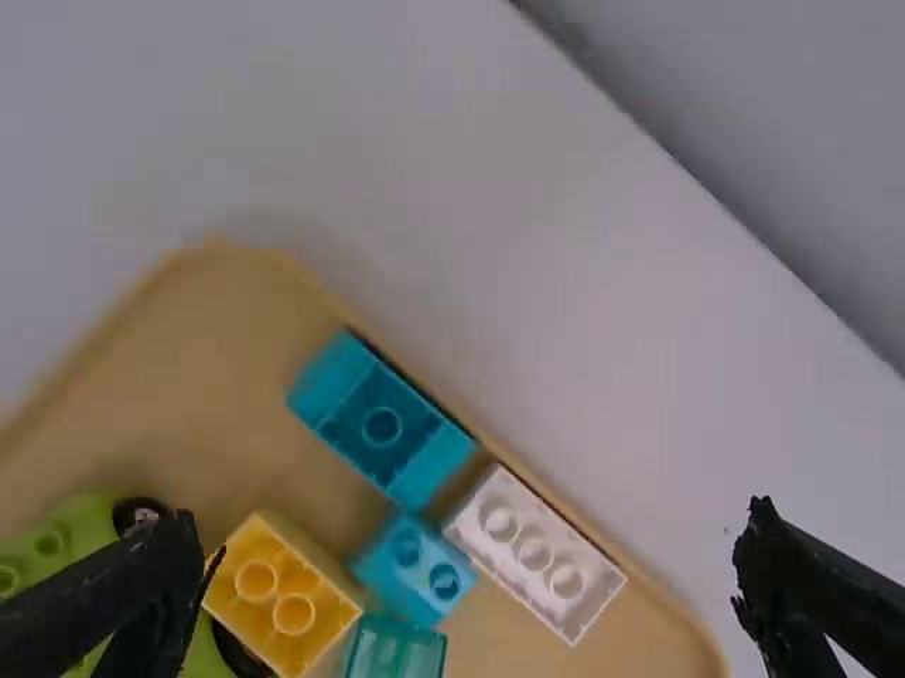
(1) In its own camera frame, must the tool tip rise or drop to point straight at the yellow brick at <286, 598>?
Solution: down
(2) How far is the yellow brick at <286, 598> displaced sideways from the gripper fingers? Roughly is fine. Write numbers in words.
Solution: left by six centimetres
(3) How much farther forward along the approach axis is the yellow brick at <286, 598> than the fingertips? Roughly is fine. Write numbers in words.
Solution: five centimetres
